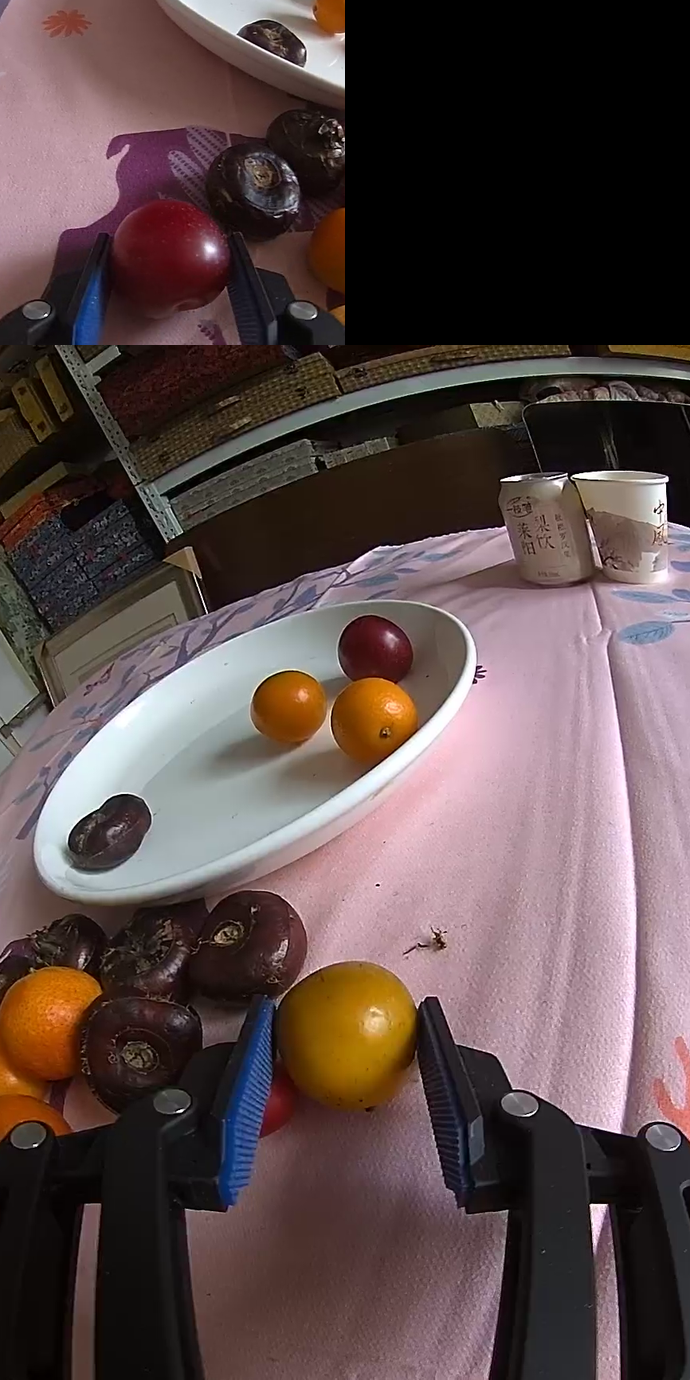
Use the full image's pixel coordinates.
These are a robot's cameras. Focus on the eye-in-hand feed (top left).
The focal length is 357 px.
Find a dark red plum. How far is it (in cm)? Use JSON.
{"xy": [170, 257], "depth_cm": 9.9}
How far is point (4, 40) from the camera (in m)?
0.201
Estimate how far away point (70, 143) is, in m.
0.160
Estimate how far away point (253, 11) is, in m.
0.261
